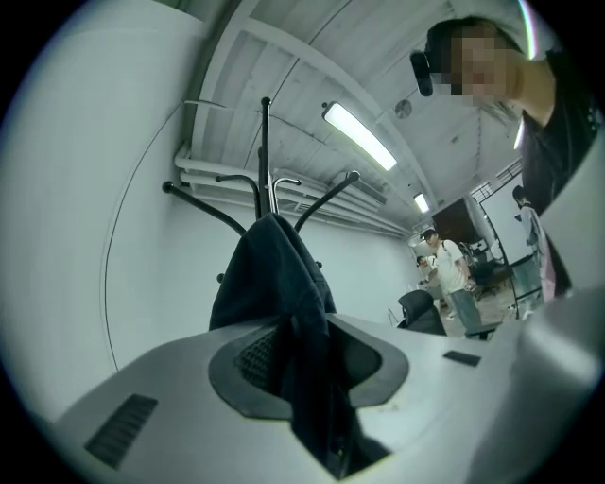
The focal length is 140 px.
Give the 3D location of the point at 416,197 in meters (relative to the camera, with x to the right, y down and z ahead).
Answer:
(2.248, -0.915, 2.336)

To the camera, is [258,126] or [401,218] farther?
[401,218]

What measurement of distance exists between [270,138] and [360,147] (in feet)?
3.354

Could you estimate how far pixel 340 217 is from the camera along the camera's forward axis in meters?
2.643

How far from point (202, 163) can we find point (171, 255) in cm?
89.5

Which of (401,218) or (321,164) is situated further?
(401,218)

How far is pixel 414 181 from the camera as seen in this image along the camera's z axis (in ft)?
7.710

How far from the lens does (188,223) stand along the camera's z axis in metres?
1.226

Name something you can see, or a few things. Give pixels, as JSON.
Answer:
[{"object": "dark cap", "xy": [273, 275]}]

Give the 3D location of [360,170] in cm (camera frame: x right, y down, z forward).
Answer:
(88.6, -112.4, 199.0)

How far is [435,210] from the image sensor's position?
3.454 meters

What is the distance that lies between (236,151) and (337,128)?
1099 millimetres

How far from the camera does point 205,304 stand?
102.8 cm

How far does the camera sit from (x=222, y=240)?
1363mm

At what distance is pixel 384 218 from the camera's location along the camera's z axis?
10.466 feet

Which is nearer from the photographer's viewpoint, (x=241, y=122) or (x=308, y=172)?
(x=241, y=122)

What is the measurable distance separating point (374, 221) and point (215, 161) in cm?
312.4

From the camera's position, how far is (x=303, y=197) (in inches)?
73.57
